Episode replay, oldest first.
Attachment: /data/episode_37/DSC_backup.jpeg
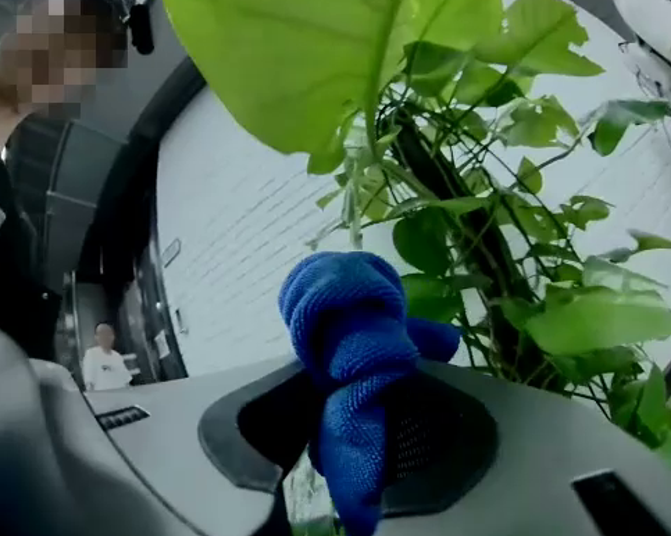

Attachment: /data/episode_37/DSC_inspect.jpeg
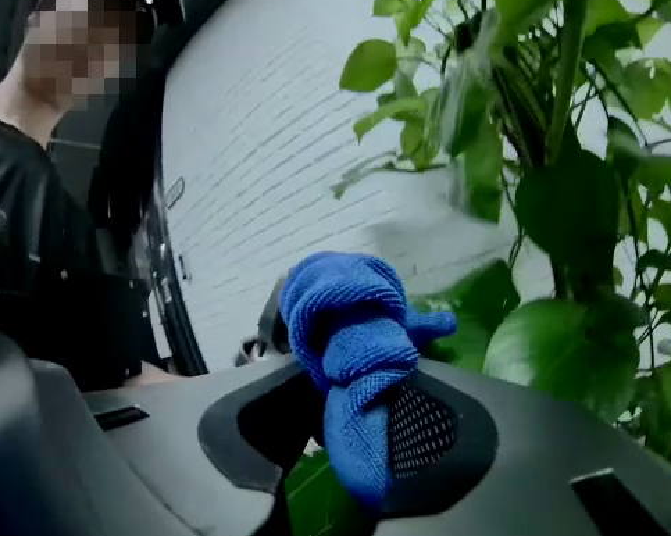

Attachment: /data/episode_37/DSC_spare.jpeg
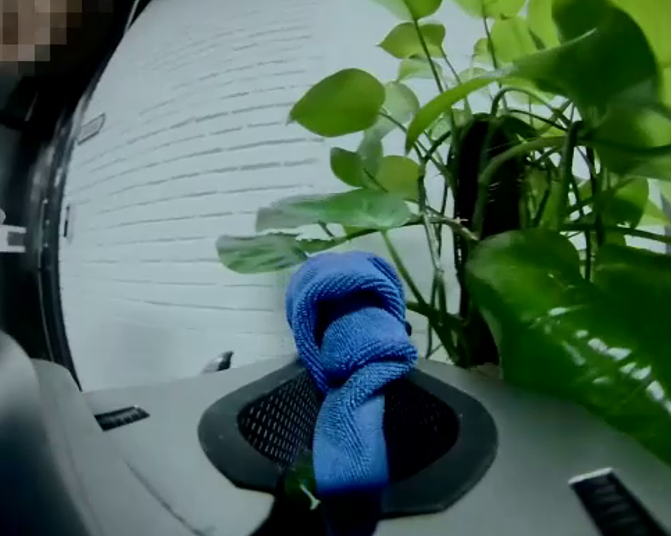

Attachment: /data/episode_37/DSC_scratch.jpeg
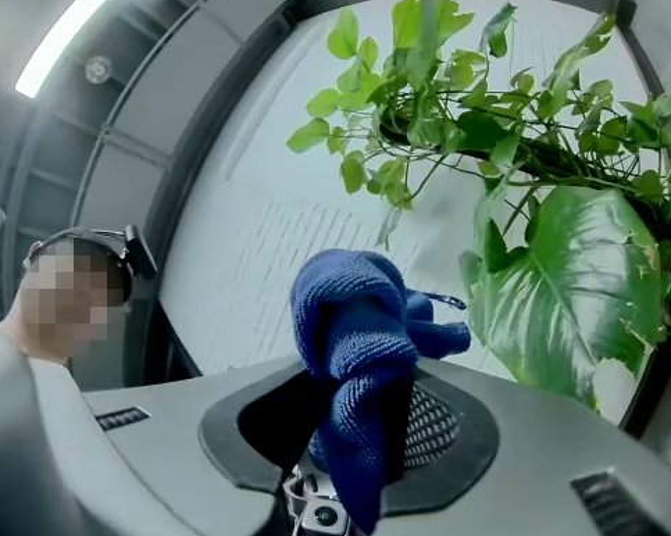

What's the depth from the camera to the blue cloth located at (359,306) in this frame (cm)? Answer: 8.7 centimeters.
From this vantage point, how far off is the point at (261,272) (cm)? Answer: 116.9 centimeters.
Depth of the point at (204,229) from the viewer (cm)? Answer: 157.8 centimeters.
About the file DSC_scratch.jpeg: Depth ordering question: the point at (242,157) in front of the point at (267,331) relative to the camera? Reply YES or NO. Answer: NO.
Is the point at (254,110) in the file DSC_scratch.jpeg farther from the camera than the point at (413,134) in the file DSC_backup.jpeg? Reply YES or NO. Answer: YES.
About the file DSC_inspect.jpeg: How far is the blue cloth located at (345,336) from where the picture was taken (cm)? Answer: 8.1 centimeters.
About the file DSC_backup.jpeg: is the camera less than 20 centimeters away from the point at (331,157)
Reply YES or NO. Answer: NO.
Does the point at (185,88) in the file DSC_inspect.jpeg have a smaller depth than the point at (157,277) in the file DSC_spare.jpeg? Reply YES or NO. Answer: NO.
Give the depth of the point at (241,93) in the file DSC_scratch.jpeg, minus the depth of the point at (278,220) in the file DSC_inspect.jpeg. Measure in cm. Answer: 103.8 centimeters.
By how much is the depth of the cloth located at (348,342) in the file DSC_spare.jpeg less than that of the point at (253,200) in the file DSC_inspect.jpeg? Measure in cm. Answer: 74.9 centimeters.
